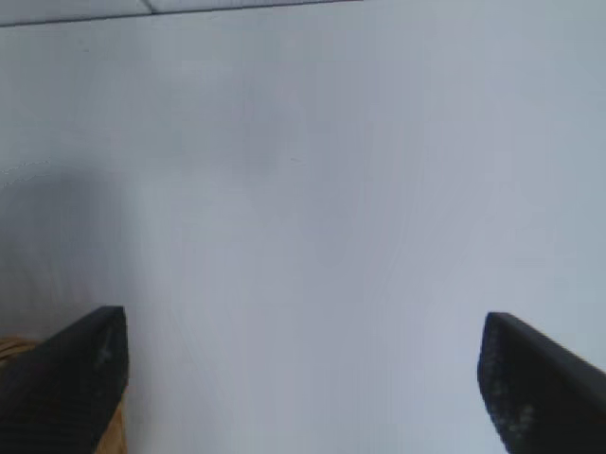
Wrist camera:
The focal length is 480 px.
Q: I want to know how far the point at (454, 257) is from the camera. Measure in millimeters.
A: 323
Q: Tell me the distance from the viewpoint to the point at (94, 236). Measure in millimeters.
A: 331
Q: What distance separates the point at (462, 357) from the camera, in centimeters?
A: 32
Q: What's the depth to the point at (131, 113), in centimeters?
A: 33
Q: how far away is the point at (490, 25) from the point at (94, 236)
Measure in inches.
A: 12
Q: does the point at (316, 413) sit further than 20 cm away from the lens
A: yes
